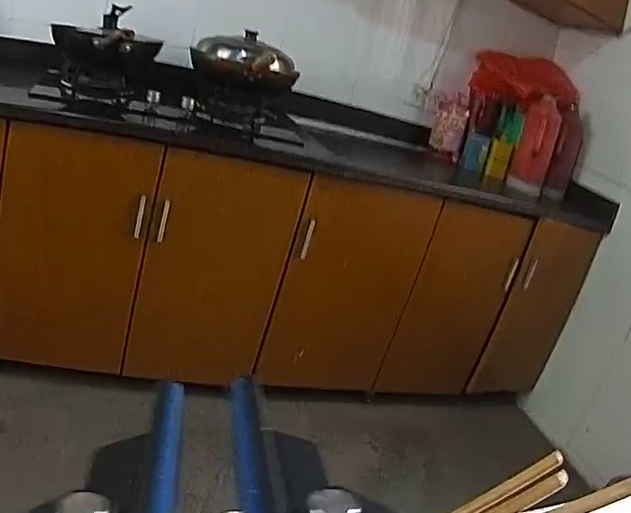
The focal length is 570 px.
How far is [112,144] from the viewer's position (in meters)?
1.25

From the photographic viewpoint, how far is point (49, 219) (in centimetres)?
127.0

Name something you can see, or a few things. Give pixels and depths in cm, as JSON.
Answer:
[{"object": "floor stand brown kitchen cabinets", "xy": [70, 250], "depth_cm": 132.2}]

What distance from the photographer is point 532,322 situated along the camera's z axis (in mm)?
1966

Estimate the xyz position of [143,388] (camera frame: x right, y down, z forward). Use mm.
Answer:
(-493, 390, 1596)

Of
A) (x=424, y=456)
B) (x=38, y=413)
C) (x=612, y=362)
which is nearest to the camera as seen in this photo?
(x=38, y=413)

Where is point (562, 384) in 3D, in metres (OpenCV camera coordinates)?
(0.958, 0.475, 2.018)

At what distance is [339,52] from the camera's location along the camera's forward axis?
193.4 cm

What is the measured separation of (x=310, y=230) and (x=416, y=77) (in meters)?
0.91

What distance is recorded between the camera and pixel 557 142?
1.94 m

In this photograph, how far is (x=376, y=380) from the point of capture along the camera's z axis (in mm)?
1832

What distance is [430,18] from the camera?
199.5 cm

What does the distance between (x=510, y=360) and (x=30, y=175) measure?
1.70m

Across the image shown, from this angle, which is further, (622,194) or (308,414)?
(622,194)

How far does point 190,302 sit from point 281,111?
2.605ft

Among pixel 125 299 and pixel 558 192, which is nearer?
pixel 125 299

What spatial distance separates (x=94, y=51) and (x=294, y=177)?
0.60 m

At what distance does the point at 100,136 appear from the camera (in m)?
1.24
